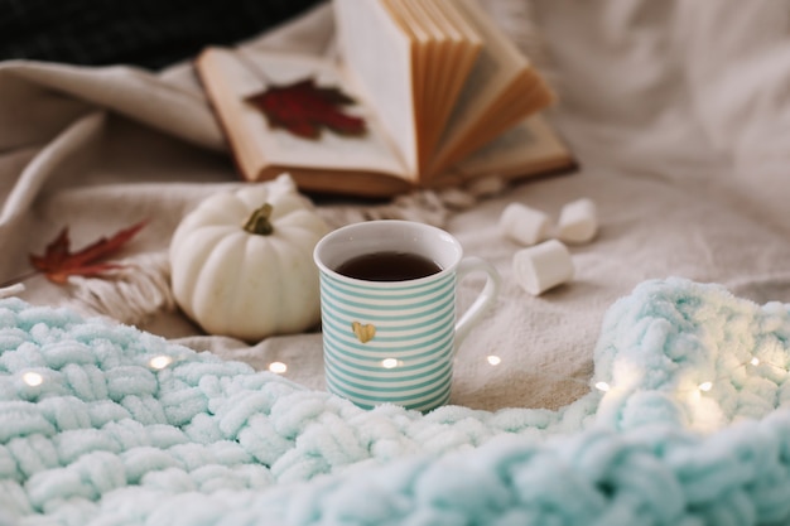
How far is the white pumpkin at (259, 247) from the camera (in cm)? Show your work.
Endpoints: (250, 185), (250, 341)
Physical size ≈ 15.8 cm
Size in pixels = 341 - 185 = 156 px
Focal length ≈ 830 px
Distance = focal length * physical size / size in pixels = 830 * 15.8 / 156 = 84.1 cm
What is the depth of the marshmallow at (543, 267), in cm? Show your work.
Endpoints: (515, 277), (571, 257)
Physical size ≈ 6.5 cm
Size in pixels = sqrt((571 - 515)^2 + (277 - 257)^2) = 59 px
Distance = focal length * physical size / size in pixels = 830 * 6.5 / 59 = 91.4 cm
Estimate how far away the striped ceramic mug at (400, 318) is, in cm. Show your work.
Endpoints: (407, 221), (407, 408)
Physical size ≈ 15.4 cm
Size in pixels = 408 - 221 = 187 px
Distance = focal length * physical size / size in pixels = 830 * 15.4 / 187 = 68.4 cm
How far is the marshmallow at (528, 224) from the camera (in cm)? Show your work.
Endpoints: (501, 215), (548, 233)
Physical size ≈ 6.2 cm
Size in pixels = sqrt((548 - 501)^2 + (233 - 215)^2) = 50 px
Distance = focal length * physical size / size in pixels = 830 * 6.2 / 50 = 102.9 cm
